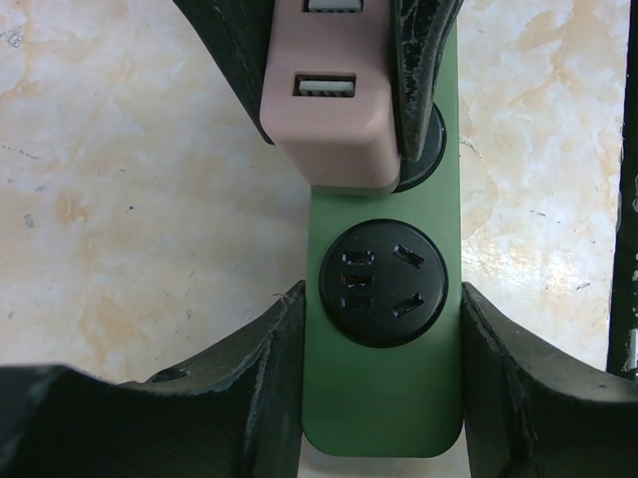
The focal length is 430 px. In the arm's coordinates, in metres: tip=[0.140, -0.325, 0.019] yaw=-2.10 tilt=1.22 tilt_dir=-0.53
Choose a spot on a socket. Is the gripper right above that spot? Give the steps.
Socket: pixel (382, 275)
Where the gripper would land: (384, 293)
Error right in the image ≈ -0.002 m
Error up in the image ≈ -0.001 m
Image right, in the arm's axes = (cos(yaw), sin(yaw)) = (cos(-2.10), sin(-2.10)) = (-0.505, -0.863)
Image up, in the arm's axes = (-sin(yaw), cos(yaw)) = (0.863, -0.505)
Move = error right × image right + error up × image up = -0.002 × (-0.505, -0.863) + (-0.001) × (0.863, -0.505) = (0.000, 0.002) m
New position = tip + move = (0.140, -0.325) + (0.000, 0.002) = (0.140, -0.323) m
Distance to move = √(0.000² + 0.002²) = 0.002 m
Lined up (within 0.02 m)? 0.002 < 0.02, so yes
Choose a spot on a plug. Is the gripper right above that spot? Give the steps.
Plug: pixel (326, 107)
Where the gripper would land: (384, 293)
Error right in the image ≈ -0.012 m
Error up in the image ≈ 0.019 m
Image right, in the arm's axes = (cos(yaw), sin(yaw)) = (cos(-2.10), sin(-2.10)) = (-0.505, -0.863)
Image up, in the arm's axes = (-sin(yaw), cos(yaw)) = (0.863, -0.505)
Move = error right × image right + error up × image up = -0.012 × (-0.505, -0.863) + 0.019 × (0.863, -0.505) = (0.022, 0.001) m
New position = tip + move = (0.140, -0.325) + (0.022, 0.001) = (0.162, -0.324) m
Distance to move = √(0.022² + 0.001²) = 0.022 m
Lined up (within 0.02 m)? 0.022 ≥ 0.02, so no
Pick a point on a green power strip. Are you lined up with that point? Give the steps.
Green power strip: pixel (382, 392)
Where the gripper would land: (384, 293)
Error right in the image ≈ -0.001 m
Error up in the image ≈ -0.033 m
Image right, in the arm's axes = (cos(yaw), sin(yaw)) = (cos(-2.10), sin(-2.10)) = (-0.505, -0.863)
Image up, in the arm's axes = (-sin(yaw), cos(yaw)) = (0.863, -0.505)
Move = error right × image right + error up × image up = -0.001 × (-0.505, -0.863) + (-0.033) × (0.863, -0.505) = (-0.028, 0.018) m
New position = tip + move = (0.140, -0.325) + (-0.028, 0.018) = (0.112, -0.307) m
Distance to move = √((-0.028)² + 0.018²) = 0.033 m
Lined up (within 0.02 m)? 0.033 ≥ 0.02, so no
